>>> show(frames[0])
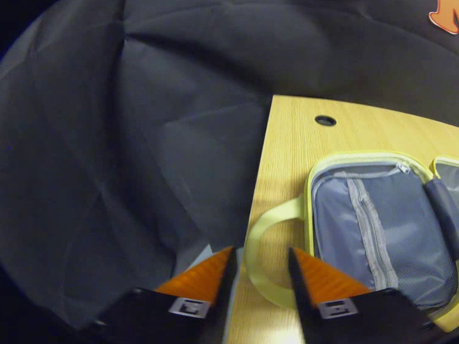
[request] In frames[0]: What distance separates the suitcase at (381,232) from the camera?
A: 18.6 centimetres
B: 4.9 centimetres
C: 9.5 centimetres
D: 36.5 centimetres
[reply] A
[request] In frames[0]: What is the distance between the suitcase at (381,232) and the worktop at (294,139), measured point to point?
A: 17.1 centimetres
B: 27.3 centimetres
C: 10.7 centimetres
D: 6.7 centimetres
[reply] B
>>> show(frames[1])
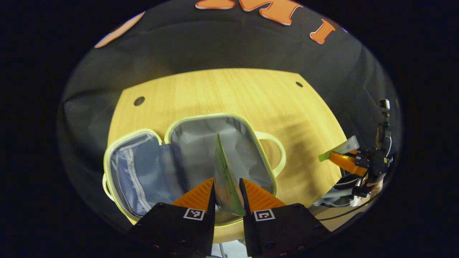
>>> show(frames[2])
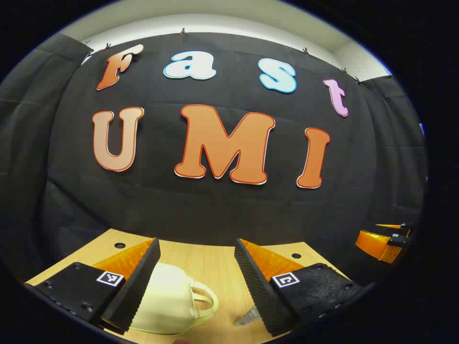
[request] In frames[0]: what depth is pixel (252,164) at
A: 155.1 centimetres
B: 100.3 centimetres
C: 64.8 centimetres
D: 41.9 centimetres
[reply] C
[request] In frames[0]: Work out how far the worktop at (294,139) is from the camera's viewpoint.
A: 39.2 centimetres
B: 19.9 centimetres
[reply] A
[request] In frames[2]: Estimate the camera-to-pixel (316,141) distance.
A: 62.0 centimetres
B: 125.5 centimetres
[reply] A
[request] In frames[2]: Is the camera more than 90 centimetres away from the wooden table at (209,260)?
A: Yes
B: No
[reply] B
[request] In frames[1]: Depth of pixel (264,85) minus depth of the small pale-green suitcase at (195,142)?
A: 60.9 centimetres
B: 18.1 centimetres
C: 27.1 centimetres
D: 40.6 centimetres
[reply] B
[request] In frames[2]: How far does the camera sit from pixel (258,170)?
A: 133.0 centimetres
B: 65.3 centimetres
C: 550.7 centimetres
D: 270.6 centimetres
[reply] B
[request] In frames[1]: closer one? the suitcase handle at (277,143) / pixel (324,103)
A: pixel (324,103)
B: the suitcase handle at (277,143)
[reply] B
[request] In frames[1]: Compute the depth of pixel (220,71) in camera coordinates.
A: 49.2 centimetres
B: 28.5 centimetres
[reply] A
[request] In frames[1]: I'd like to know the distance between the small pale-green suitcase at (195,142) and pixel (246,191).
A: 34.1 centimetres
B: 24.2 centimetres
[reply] B
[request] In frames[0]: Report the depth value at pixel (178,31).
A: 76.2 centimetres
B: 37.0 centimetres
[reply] B
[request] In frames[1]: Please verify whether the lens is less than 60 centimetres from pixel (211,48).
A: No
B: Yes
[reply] B
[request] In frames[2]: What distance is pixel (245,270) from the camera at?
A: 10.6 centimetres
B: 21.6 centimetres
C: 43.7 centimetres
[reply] A
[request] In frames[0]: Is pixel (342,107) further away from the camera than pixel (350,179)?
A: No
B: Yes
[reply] B
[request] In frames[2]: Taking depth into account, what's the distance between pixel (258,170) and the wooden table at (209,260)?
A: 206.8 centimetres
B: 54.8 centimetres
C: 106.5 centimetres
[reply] B
